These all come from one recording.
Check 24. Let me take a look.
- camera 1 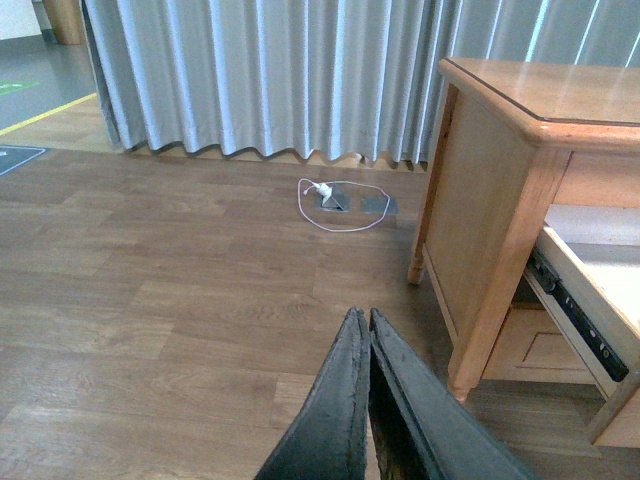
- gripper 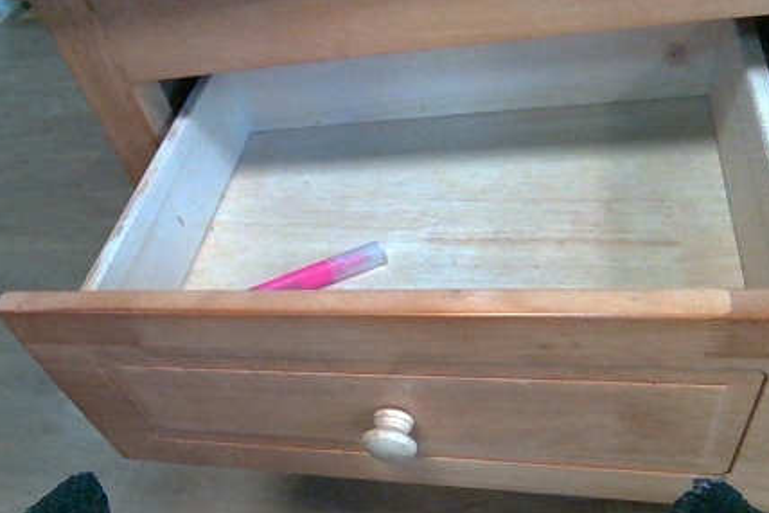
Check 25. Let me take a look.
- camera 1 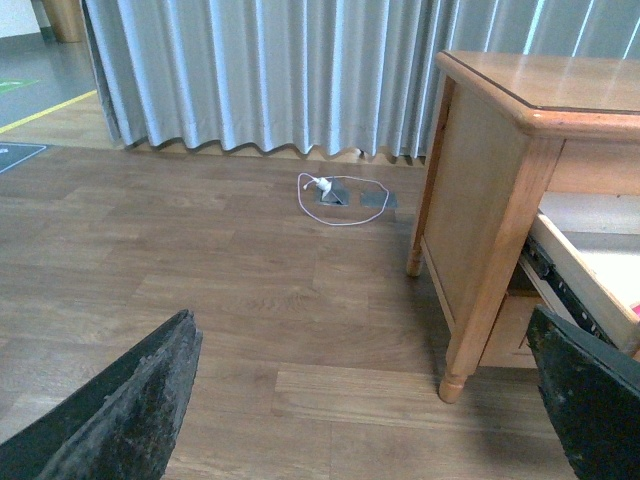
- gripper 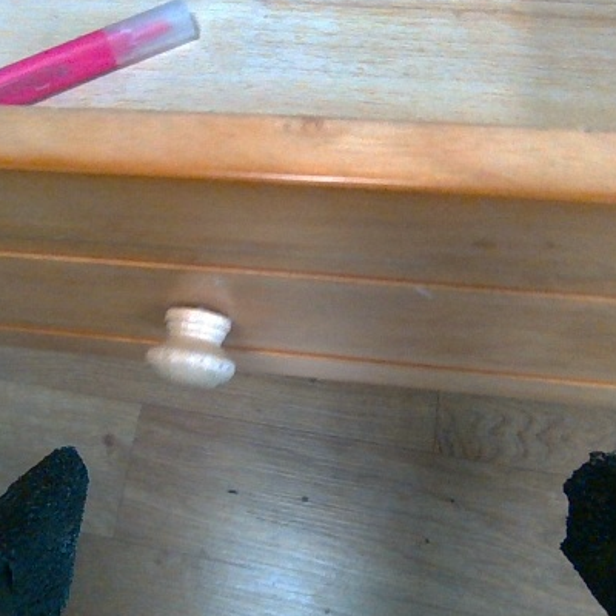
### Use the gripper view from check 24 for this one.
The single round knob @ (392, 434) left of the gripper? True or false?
false

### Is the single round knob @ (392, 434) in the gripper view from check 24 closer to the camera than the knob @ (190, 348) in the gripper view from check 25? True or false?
false

